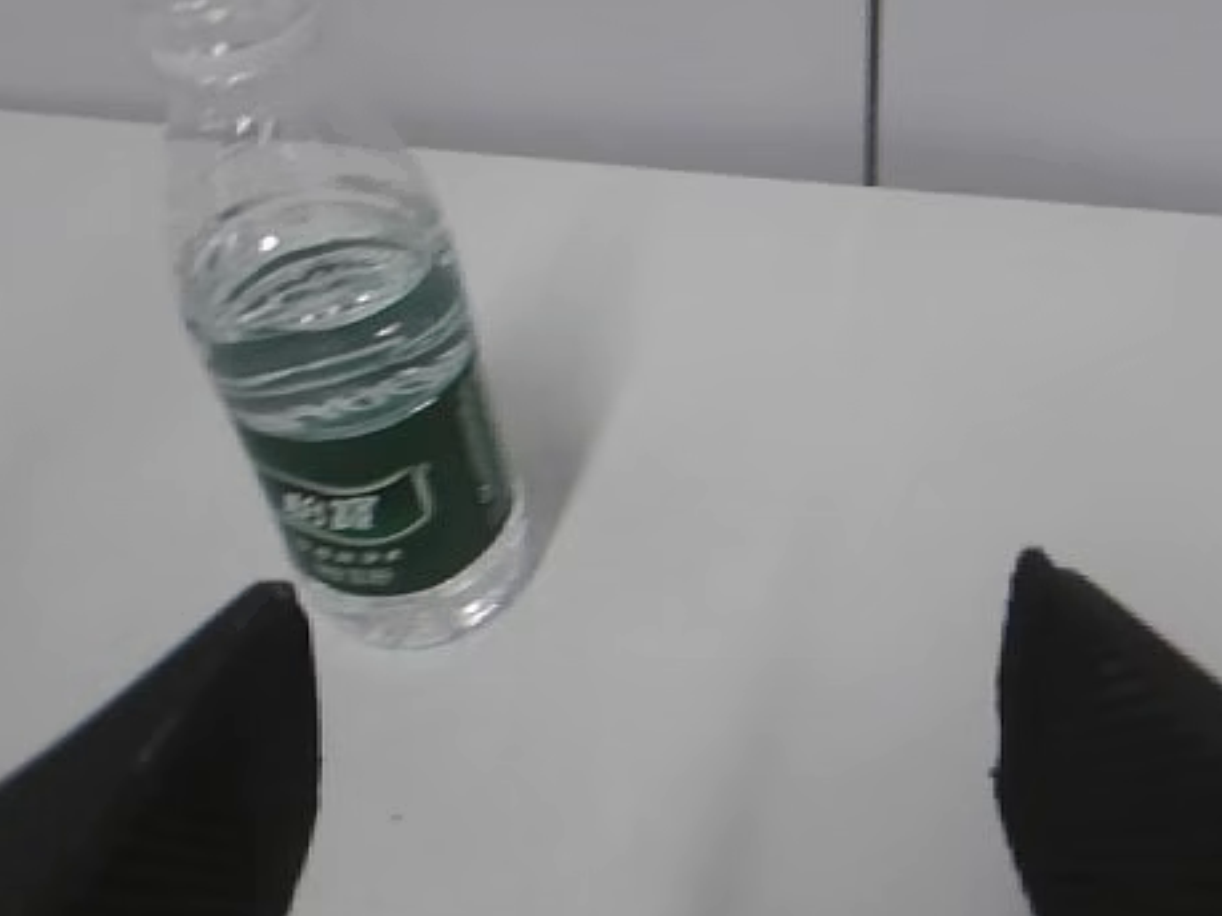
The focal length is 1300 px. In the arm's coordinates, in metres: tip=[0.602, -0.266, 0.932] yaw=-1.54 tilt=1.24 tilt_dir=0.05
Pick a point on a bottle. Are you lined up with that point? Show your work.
Bottle: pixel (342, 352)
Going straight down, the gripper lands: below the picture
Offset right in the picture ≈ -0.066 m
Offset up in the picture ≈ 0.128 m
Picture right, in the arm's axes = (cos(yaw), sin(yaw)) = (cos(-1.54), sin(-1.54)) = (0.031, -1.000)
Picture up, in the arm's axes = (-sin(yaw), cos(yaw)) = (1.000, 0.031)
Move = offset right × picture right + offset up × picture up = -0.066 × (0.031, -1.000) + 0.128 × (1.000, 0.031) = (0.126, 0.070) m
Goal = tip + move = (0.602, -0.266) + (0.126, 0.070) = (0.728, -0.196) m
Distance to move = √(0.126² + 0.070²) = 0.144 m
Lined up (within 0.02 m)? 0.144 ≥ 0.02, so no
